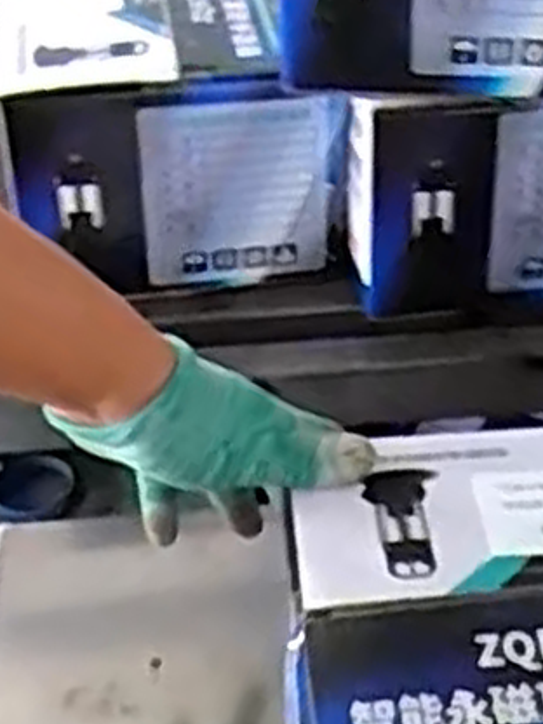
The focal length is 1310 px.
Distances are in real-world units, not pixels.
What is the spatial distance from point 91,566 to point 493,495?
967 millimetres

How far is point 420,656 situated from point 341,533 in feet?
0.255

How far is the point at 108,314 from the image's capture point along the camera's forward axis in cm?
57.9

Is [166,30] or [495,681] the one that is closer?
[495,681]

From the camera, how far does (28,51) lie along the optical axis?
0.876 meters

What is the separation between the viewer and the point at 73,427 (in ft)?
2.004

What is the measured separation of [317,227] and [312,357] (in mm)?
97

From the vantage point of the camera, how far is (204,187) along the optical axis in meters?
0.905

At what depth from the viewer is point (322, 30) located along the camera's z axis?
2.689 feet

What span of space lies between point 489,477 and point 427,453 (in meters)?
0.035

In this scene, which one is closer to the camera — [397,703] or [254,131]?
[397,703]

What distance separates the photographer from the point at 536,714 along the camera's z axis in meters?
0.523

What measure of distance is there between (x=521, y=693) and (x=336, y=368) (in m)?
0.424

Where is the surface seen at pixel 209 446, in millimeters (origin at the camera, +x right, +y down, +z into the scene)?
(-28, 38, 608)

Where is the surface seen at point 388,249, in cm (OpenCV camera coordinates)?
(8.2, -7.8, 90.6)

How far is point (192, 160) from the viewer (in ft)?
2.918

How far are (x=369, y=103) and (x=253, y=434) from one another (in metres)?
0.299

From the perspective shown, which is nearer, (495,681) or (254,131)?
(495,681)

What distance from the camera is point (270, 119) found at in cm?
86.9

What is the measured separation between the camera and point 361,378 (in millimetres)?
922

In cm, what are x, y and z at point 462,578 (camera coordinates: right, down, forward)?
(8.3, 9.4, 57.1)
